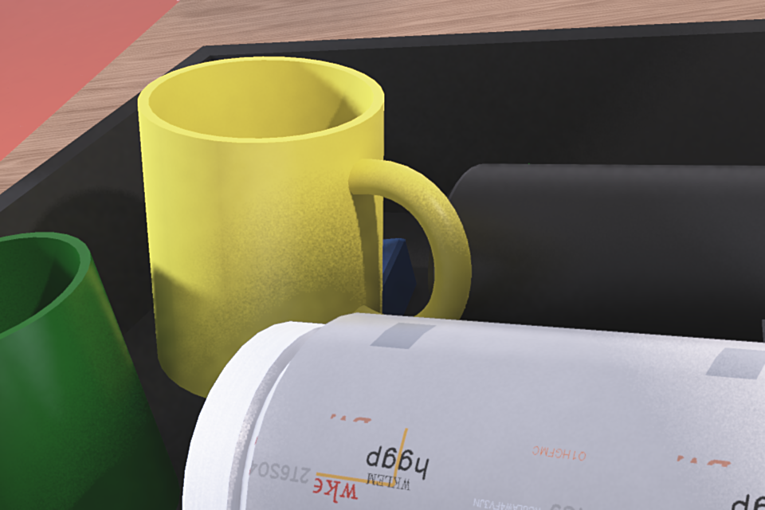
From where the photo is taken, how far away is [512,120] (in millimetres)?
502

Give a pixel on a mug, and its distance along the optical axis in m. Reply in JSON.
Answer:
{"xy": [274, 206], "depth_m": 0.365}

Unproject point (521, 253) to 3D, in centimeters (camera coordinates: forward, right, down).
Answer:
(38.5, 4.0, 0.0)

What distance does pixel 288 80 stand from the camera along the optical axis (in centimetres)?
41.8

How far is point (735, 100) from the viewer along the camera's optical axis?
45.6 centimetres

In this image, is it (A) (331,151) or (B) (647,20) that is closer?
(A) (331,151)

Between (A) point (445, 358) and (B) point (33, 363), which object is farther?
(B) point (33, 363)

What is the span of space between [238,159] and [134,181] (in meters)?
0.169

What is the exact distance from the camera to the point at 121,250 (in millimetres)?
512

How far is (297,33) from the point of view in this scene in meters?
0.796

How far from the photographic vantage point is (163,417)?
45.7 cm

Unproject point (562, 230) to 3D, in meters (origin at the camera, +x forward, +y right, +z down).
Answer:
(0.380, 0.051, -0.007)

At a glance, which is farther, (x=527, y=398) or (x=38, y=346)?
(x=38, y=346)

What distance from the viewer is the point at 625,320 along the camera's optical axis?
371 millimetres

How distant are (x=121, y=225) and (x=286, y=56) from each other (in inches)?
3.70

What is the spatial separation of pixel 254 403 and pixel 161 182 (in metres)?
0.111

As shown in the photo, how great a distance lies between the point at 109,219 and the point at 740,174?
24.2 centimetres

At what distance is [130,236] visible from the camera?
516mm
